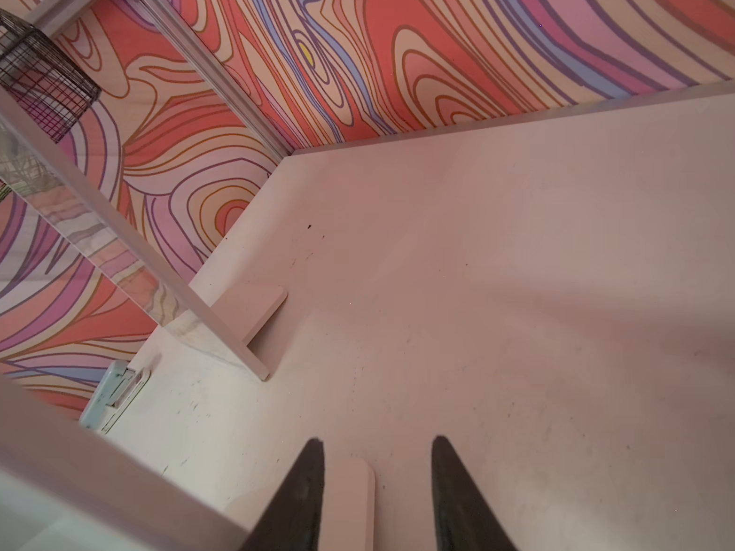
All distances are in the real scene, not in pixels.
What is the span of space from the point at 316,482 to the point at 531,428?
139 millimetres

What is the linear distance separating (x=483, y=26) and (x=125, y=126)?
0.62 meters

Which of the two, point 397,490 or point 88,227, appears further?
point 88,227

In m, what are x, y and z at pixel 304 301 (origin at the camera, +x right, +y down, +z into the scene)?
(-0.073, 0.028, 0.369)

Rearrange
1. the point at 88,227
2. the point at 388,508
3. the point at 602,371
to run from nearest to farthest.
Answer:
the point at 602,371
the point at 388,508
the point at 88,227

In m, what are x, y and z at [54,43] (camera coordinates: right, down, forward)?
(-0.492, -0.342, 0.515)

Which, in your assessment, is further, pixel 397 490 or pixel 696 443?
pixel 397 490

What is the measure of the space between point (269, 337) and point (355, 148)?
0.31 metres

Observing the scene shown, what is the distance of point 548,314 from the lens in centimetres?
19.9

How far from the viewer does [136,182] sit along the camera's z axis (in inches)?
24.20

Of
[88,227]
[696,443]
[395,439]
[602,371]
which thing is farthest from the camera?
[88,227]

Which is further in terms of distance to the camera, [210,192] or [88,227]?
[210,192]

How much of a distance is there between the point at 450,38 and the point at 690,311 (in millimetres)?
324

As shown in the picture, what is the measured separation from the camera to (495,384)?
19.7cm

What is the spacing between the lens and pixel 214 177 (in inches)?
27.22

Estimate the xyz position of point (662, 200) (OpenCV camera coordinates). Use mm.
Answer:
(188, -44, 194)

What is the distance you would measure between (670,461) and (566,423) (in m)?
0.04

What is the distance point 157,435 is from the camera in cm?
40.3

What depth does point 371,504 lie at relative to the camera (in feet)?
0.66

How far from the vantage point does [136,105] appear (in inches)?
23.40

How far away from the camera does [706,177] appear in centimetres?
18.5

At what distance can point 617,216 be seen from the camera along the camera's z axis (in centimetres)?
20.5

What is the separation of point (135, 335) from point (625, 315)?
789 mm
